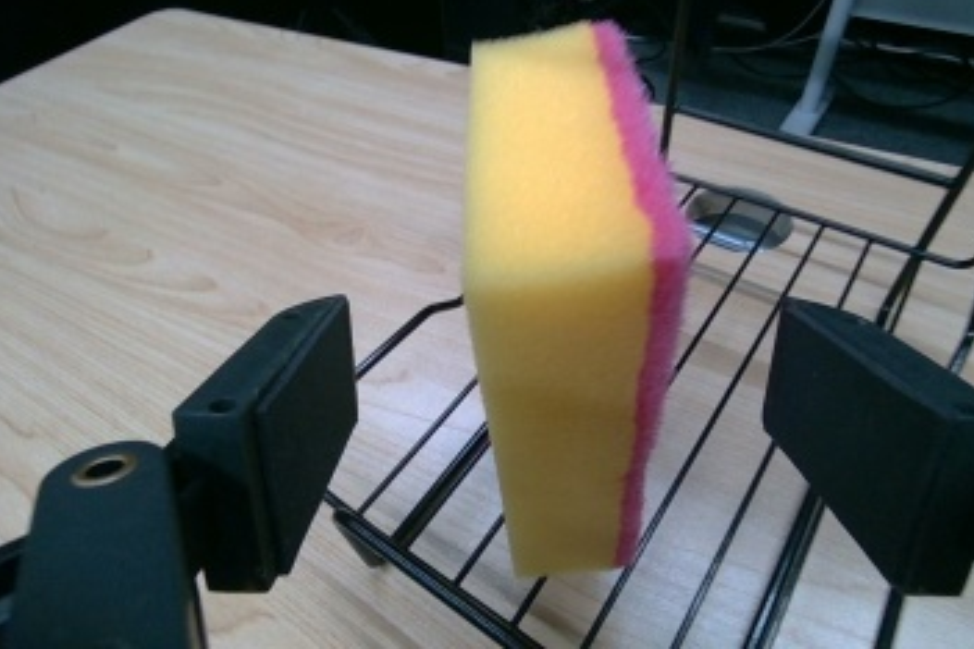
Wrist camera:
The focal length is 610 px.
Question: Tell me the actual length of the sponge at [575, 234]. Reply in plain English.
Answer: The maximum extent of the sponge at [575, 234] is roughly 12.1 centimeters.

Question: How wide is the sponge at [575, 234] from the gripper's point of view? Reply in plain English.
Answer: The real width of the sponge at [575, 234] is roughly 2.8 centimeters.

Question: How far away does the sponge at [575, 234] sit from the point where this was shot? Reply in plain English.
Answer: From the viewpoint of this photo, the sponge at [575, 234] is 7.7 centimeters away.

